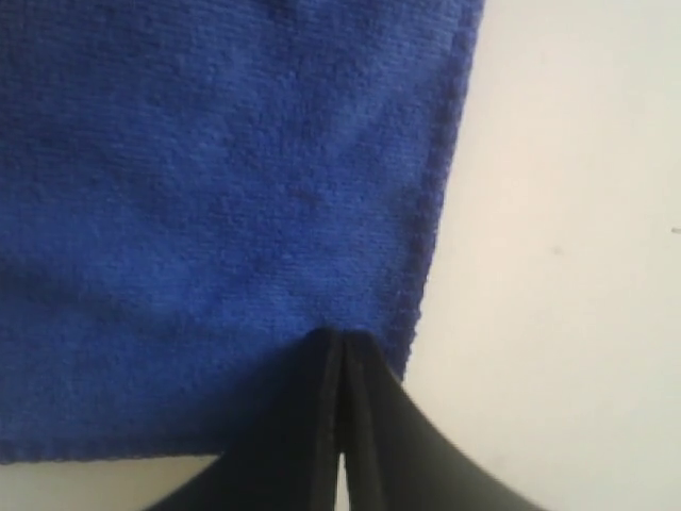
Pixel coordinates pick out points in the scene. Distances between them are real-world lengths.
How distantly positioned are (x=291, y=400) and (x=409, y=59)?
0.225 ft

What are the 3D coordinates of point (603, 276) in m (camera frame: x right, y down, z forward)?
(0.075, 0.012, 0.150)

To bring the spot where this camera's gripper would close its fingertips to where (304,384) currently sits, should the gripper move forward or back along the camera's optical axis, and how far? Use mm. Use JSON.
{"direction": "back", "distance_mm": 29}

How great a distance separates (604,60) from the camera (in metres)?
0.123

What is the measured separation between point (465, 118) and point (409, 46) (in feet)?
0.072

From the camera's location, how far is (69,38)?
0.086 m

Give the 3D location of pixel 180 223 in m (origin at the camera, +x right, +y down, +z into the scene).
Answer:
(-0.030, -0.002, 0.101)

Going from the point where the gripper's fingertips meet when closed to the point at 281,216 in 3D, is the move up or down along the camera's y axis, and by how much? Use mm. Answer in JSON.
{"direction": "up", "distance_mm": 35}

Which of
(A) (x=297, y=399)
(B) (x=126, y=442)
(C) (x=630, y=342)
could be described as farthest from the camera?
(C) (x=630, y=342)

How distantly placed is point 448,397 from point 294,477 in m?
0.090

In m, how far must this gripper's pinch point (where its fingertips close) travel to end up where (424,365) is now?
0.029

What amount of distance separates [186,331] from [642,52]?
0.122 meters

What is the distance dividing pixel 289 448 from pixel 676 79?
0.424 feet

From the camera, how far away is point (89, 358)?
102mm

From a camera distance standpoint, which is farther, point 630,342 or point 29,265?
point 630,342

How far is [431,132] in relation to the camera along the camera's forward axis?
0.111 metres

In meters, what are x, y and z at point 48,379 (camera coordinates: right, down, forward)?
(-0.056, 0.028, 0.101)

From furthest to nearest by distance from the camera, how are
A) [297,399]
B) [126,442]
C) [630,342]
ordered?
1. [630,342]
2. [126,442]
3. [297,399]

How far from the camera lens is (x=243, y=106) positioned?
98 millimetres

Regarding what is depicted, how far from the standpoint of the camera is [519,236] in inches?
5.27

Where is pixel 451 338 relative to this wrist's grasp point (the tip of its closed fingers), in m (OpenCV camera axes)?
(0.030, -0.004, 0.018)

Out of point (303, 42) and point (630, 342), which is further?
point (630, 342)

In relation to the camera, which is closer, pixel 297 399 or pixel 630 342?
pixel 297 399

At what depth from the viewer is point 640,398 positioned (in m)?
0.177

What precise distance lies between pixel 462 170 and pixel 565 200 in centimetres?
3.3

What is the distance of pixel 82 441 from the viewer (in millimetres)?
107

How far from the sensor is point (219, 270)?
10.5cm
